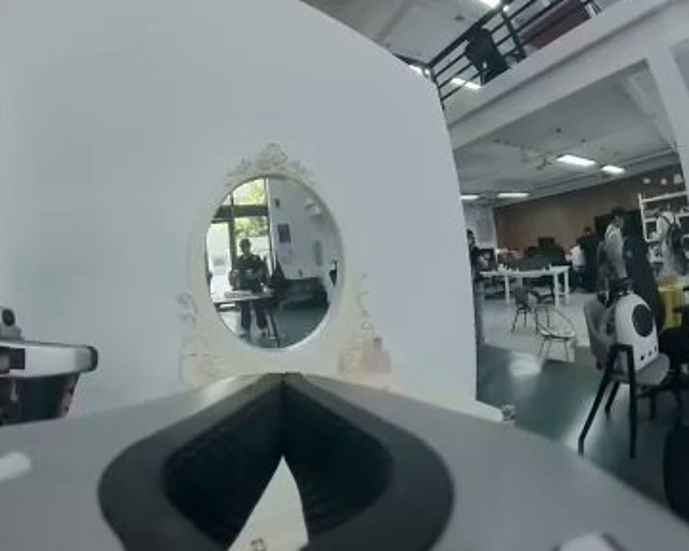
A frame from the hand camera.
Can you tell if the spot at (423,134) is closer to the camera than the spot at (475,64)? (Y/N) Answer: Y
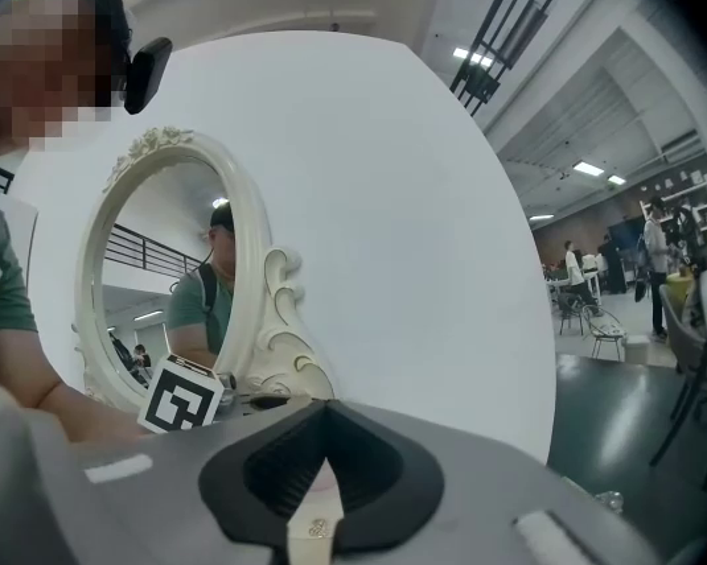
Can you tell if the spot at (457,329) is closer to the camera than the spot at (346,365)? (Y/N) Answer: N
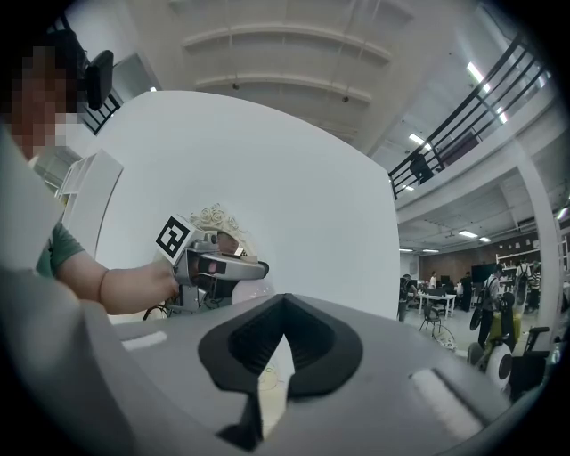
Can you tell if the spot at (201,217) is closer to the camera than the spot at (304,183)? (Y/N) Answer: Y
